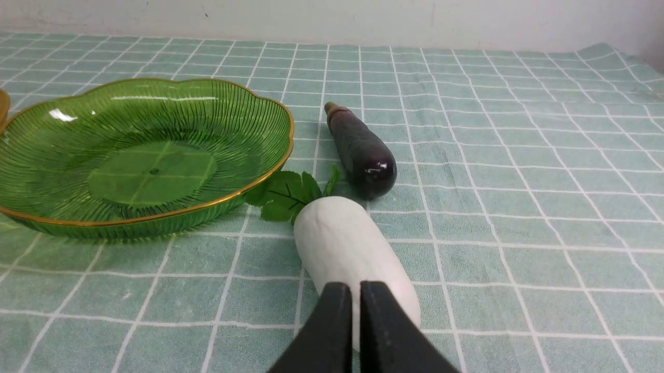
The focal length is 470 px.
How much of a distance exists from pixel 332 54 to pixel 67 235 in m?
0.504

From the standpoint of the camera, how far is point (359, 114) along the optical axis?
1.817ft

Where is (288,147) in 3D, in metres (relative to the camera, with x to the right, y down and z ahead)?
(-0.045, -0.040, 0.396)

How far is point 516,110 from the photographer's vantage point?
22.65 inches

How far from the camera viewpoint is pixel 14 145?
0.405 meters

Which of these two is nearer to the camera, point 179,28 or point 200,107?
point 200,107

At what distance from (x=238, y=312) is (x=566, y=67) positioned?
634 mm

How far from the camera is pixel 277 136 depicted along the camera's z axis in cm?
45.4

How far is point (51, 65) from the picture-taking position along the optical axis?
0.660 m

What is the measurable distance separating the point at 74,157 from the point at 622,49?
0.815 metres

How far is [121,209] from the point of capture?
0.384 m

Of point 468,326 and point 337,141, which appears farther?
point 337,141

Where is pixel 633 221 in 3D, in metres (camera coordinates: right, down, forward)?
(0.242, 0.022, 0.394)

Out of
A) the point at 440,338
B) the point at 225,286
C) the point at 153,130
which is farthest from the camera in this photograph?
the point at 153,130

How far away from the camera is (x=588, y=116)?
0.566 meters

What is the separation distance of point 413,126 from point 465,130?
0.058m

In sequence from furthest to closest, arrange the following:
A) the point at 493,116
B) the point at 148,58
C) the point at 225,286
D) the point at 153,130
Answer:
the point at 148,58, the point at 493,116, the point at 153,130, the point at 225,286

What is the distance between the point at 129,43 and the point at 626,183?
28.14 inches

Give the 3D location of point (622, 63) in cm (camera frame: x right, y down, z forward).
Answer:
(43.4, -20.3, 73.2)

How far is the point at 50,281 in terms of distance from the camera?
31.8 cm

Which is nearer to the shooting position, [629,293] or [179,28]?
[629,293]

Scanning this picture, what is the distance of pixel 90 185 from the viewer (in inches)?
16.14

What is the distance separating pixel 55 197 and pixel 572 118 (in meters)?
0.544
